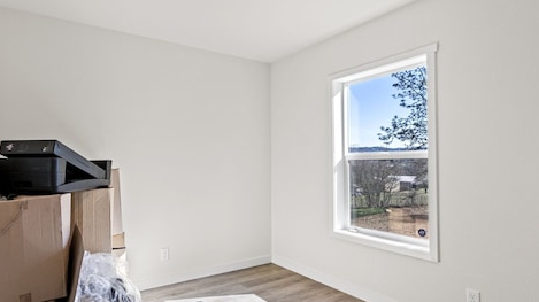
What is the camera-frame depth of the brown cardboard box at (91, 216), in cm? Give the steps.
Edges: (92, 190), (91, 252)
True size across the line of sight ≈ 32.6 cm
Size in the image = √((92 − 91)² + (252 − 190)²) = 62 px
Focal length ≈ 340 px
Depth = focal length × true size / size in the image = 340 × 32.6 / 62 = 178.8 cm
